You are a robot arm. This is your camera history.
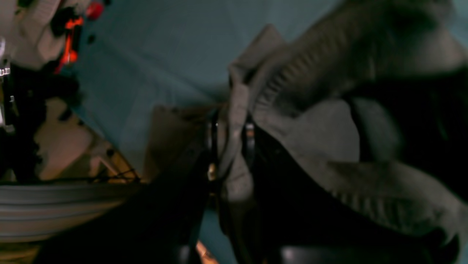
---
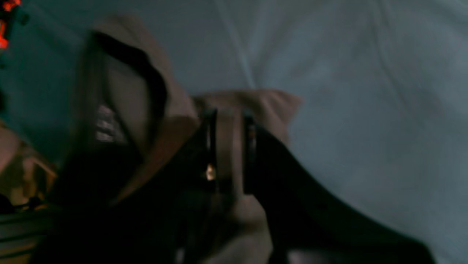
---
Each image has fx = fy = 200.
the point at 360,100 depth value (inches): 7.5
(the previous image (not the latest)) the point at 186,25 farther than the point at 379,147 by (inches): 6.6
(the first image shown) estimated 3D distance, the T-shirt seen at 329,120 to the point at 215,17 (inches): 10.0
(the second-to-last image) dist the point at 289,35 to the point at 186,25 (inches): 7.5
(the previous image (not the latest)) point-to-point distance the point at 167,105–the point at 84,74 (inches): 11.3
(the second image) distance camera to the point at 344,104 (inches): 7.6
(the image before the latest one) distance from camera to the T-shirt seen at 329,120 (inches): 7.9
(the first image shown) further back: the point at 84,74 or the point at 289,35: point at 84,74
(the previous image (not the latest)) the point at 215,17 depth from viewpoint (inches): 13.0
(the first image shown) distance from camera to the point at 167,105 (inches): 13.3
